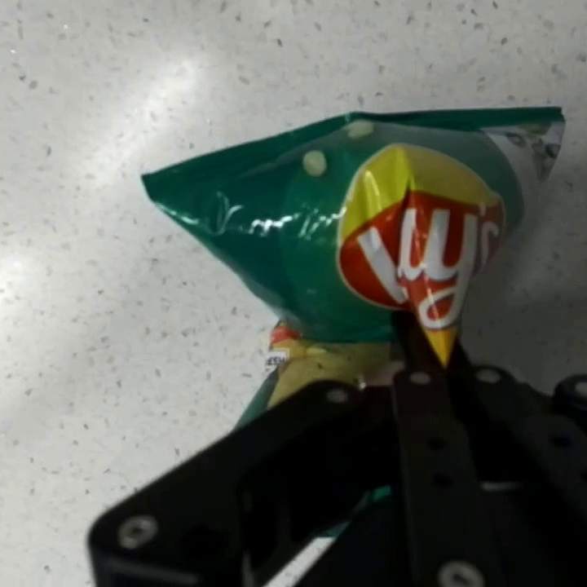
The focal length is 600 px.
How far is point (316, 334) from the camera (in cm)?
15.8
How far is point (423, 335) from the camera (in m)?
0.15
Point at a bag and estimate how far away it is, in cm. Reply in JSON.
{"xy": [282, 236], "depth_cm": 14.0}
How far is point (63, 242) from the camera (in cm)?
22.6
